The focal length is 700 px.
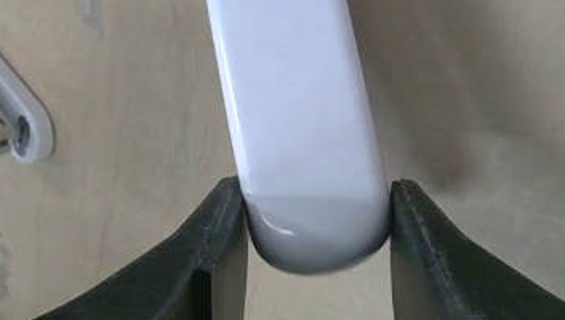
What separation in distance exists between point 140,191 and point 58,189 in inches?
2.25

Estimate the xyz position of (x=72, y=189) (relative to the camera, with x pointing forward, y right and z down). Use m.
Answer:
(0.298, -0.087, 0.012)

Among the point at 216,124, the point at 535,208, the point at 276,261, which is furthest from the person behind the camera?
the point at 216,124

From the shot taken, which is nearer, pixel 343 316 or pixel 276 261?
pixel 276 261

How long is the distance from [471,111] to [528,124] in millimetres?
15

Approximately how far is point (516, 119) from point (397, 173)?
38 millimetres

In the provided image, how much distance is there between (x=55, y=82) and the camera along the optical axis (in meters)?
0.287

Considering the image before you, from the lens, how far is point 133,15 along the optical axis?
246 millimetres

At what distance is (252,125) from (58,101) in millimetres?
180

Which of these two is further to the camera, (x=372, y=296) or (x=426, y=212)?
(x=372, y=296)

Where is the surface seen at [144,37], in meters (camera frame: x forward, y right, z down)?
(0.244, -0.048, -0.043)

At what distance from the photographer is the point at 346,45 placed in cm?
13.4

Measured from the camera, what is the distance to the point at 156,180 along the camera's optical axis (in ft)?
0.851

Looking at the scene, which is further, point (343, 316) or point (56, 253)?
point (56, 253)

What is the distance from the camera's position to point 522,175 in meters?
0.165

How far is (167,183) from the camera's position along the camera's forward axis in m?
0.255

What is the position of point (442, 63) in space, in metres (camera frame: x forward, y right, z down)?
(0.172, 0.040, -0.024)

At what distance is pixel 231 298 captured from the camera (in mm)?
120

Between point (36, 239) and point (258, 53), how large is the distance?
0.229 metres

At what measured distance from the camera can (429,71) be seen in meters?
0.174

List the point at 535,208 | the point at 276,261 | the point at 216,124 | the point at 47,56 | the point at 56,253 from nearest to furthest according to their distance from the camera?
1. the point at 276,261
2. the point at 535,208
3. the point at 216,124
4. the point at 47,56
5. the point at 56,253

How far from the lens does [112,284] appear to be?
0.092 metres

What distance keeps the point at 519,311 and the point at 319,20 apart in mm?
75
